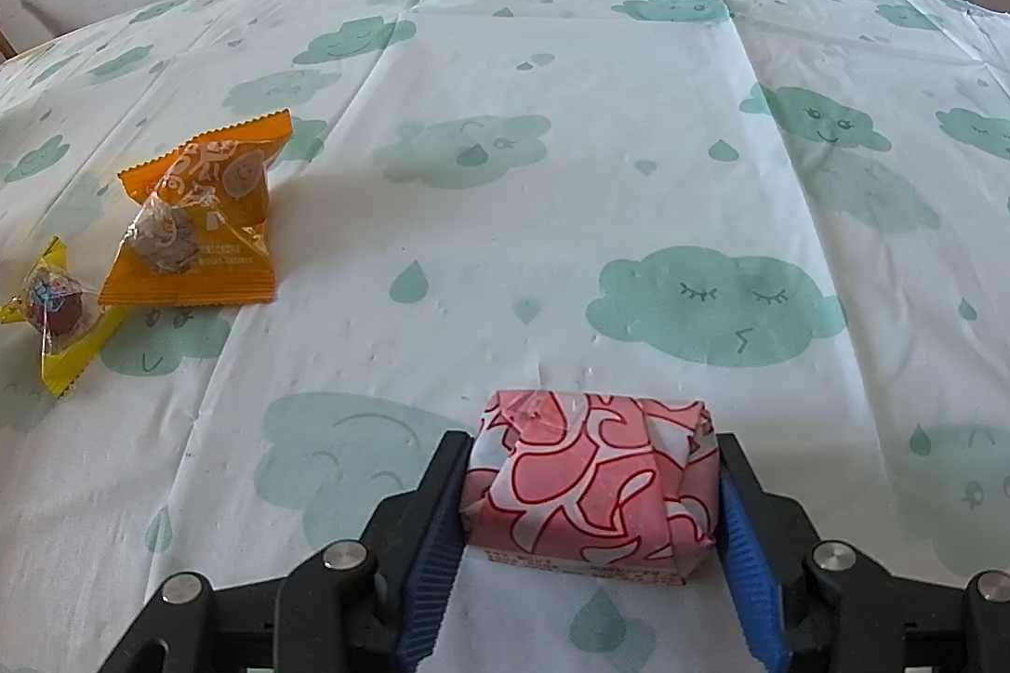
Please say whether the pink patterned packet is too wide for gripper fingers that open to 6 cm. No
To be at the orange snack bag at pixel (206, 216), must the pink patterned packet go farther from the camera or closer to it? Farther
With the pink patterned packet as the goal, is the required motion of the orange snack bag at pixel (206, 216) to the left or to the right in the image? Right
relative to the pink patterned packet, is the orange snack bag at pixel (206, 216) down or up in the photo Up
